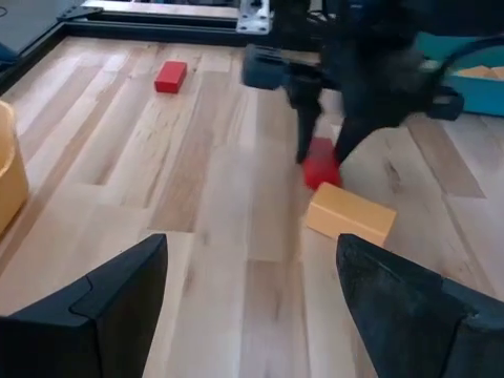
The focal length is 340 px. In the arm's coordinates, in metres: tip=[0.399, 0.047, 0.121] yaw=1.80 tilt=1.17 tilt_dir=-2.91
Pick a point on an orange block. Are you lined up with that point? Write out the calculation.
Orange block: at (351, 215)
Spot straight below the gripper: below the picture
Error right in the picture: about 0.085 m
Error up in the picture: about 0.109 m
Picture right, in the arm's axes = (cos(yaw), sin(yaw)) = (cos(1.80), sin(1.80)) = (-0.227, 0.974)
Picture up, in the arm's axes = (-sin(yaw), cos(yaw)) = (-0.974, -0.227)
Move = error right * picture right + error up * picture up = 0.085 * (-0.227, 0.974) + 0.109 * (-0.974, -0.227) = (-0.125, 0.058) m
Target = tip + move = (0.399, 0.047) + (-0.125, 0.058) = (0.274, 0.105) m
Length of the move = sqrt((-0.125)^2 + 0.058^2) = 0.138 m
Lined up (within 0.02 m)? 0.138 >= 0.02, so no
